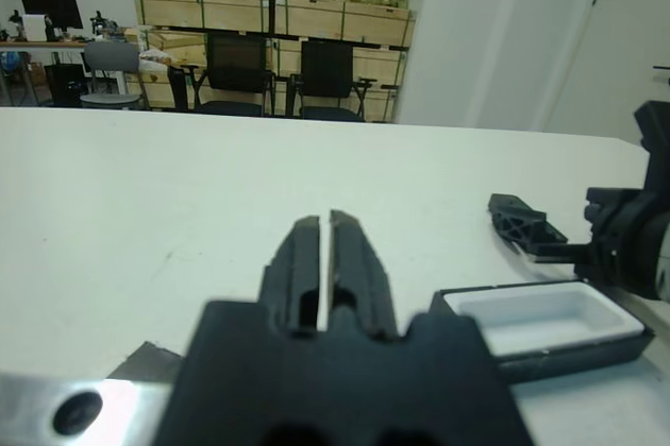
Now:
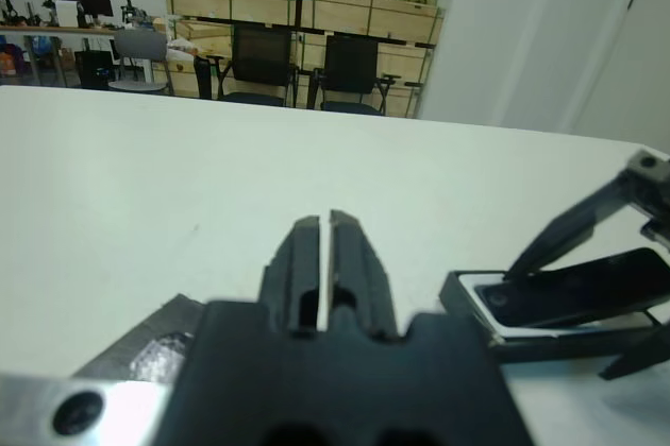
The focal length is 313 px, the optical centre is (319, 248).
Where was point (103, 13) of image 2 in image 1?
[72, 25]
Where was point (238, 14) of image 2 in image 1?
[211, 22]
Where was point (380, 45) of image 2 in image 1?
[354, 49]
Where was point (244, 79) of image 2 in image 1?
[220, 87]
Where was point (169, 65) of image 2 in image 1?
[143, 76]
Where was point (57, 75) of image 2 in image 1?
[28, 91]
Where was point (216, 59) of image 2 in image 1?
[191, 69]
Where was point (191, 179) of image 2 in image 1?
[166, 200]
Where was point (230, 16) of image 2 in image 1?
[203, 24]
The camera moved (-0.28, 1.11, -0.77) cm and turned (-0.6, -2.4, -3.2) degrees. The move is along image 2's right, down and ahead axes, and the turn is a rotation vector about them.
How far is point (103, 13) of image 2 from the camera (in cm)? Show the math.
Match in image 1: (72, 25)
Lens distortion: too large to triangulate
Estimated depth ≈ 287.0 cm
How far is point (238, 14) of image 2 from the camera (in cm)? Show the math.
Match in image 1: (211, 22)
Lens distortion: small
With the camera's turn undone = (211, 22) rotated by (0.6, 2.4, 3.2) degrees = (237, 15)
Disparity in x = 237 − 238 = -1 px, too small to triangulate
Estimated depth ≈ 241.0 cm
